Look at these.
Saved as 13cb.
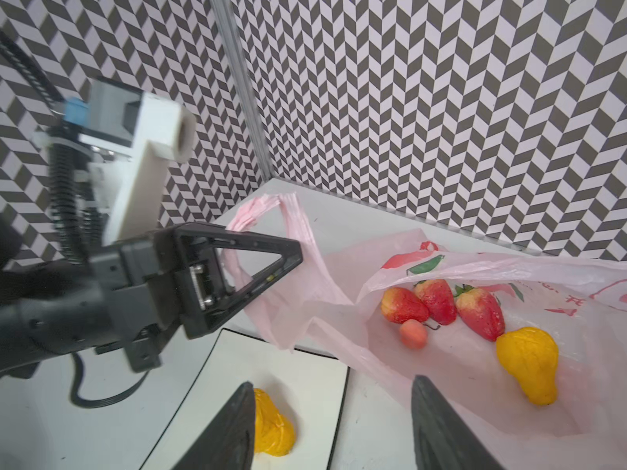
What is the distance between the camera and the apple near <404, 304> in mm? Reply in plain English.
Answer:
It's roughly 390mm from the lens.
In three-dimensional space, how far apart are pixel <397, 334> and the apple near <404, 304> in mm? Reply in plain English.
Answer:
Somewhere around 44mm.
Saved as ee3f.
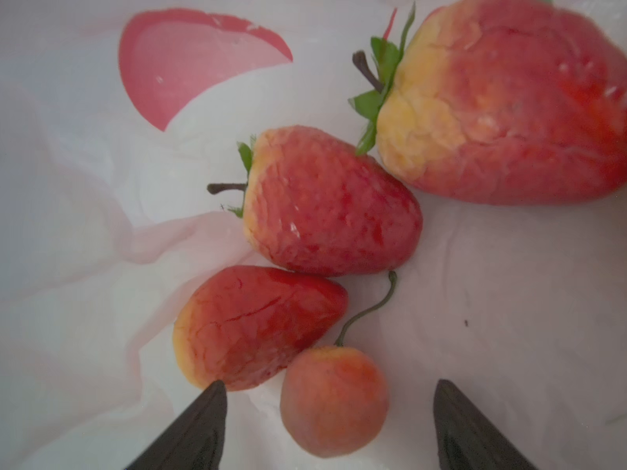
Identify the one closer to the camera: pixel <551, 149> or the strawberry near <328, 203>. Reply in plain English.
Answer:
Pretty sure it's pixel <551, 149>.
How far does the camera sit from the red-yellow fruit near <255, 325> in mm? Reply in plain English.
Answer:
Around 92mm.
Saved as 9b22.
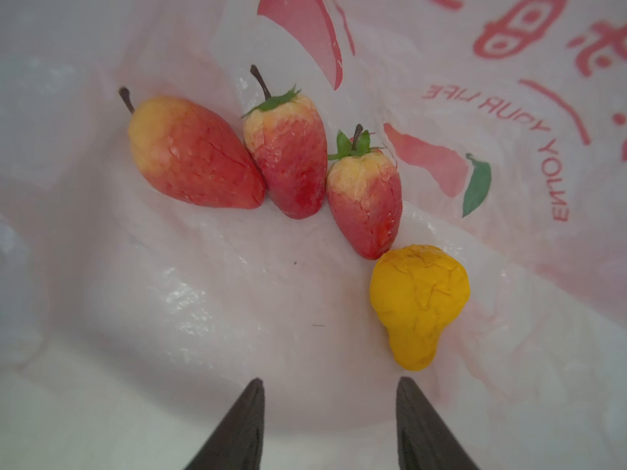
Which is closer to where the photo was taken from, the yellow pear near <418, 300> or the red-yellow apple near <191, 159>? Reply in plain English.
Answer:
The red-yellow apple, by the look of it.
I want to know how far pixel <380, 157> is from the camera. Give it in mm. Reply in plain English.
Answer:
Pixel <380, 157> sits about 176mm away.
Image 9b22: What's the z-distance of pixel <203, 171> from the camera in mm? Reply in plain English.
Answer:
About 142mm.
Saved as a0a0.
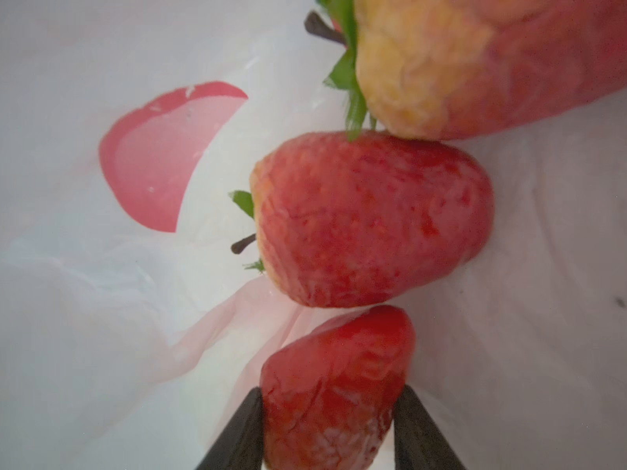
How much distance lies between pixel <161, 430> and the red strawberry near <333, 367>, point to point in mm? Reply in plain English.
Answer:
approx 169mm
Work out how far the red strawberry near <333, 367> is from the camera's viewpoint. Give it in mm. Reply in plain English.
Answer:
I'd say 78mm.
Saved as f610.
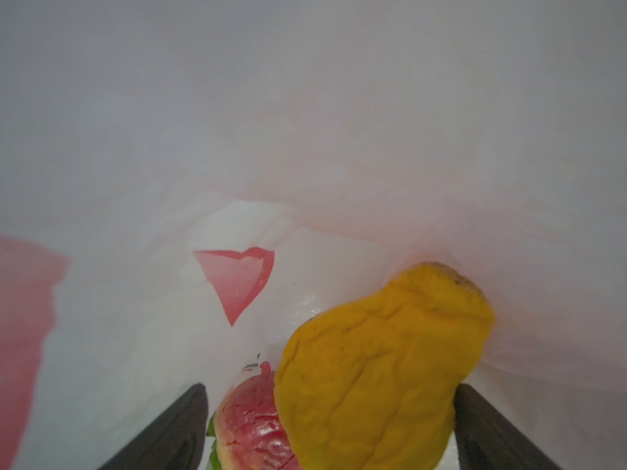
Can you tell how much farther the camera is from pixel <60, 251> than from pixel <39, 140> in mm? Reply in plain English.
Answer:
Pixel <60, 251> is farther by 51mm.
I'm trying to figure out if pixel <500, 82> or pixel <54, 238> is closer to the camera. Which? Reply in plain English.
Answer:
Pixel <500, 82> is nearer the lens.
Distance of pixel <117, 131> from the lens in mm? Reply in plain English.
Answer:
Somewhere near 195mm.
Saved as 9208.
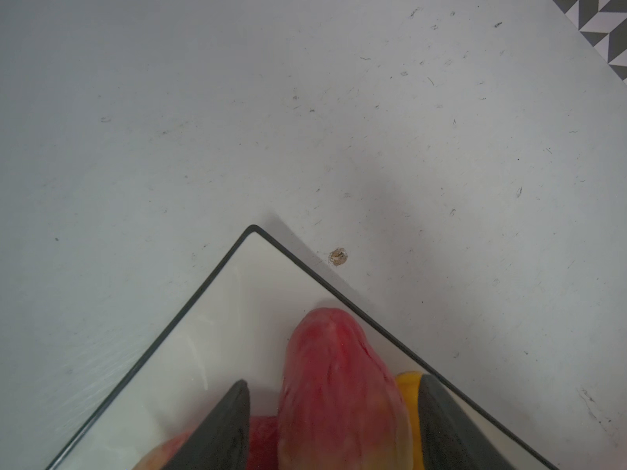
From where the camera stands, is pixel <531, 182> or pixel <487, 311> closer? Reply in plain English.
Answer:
That would be pixel <487, 311>.
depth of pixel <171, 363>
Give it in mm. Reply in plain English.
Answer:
Pixel <171, 363> sits about 134mm away.
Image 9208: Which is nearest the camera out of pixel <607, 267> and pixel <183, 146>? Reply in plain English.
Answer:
Closer: pixel <183, 146>
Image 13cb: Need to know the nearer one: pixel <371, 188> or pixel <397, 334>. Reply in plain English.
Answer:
Pixel <397, 334> is nearer.
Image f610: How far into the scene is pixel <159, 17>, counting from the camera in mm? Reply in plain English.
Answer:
Depth: 169mm.
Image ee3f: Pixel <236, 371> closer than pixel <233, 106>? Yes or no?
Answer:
Yes.
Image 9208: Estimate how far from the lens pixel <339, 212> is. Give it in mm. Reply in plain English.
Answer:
Looks like 178mm.
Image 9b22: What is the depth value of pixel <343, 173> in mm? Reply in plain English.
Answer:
173mm.
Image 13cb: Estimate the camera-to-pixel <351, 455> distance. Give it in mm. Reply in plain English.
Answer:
I'd say 304mm.
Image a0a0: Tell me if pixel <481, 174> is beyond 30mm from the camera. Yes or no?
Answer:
Yes.
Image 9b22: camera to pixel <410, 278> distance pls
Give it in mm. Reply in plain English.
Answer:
167mm.
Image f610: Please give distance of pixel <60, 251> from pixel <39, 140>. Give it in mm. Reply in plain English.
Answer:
It comes to 96mm.
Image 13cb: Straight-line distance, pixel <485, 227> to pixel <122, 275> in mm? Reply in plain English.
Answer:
Around 577mm, point to point.
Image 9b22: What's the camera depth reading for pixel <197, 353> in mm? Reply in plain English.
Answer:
I'd estimate 164mm.
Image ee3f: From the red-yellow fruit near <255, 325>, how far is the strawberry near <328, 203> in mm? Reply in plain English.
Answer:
That's roughly 47mm.
